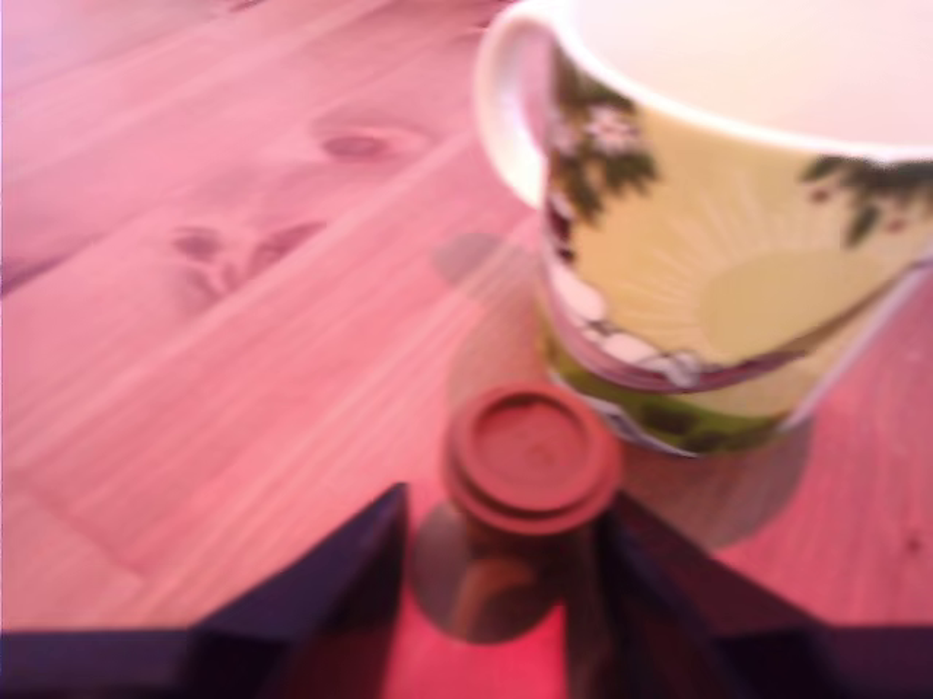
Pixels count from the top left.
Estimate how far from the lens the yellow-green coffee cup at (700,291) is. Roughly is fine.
about 11 centimetres
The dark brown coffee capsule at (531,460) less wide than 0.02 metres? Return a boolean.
false
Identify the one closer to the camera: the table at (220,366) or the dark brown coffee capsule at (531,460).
the dark brown coffee capsule
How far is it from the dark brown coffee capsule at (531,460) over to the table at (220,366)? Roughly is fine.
about 9 centimetres
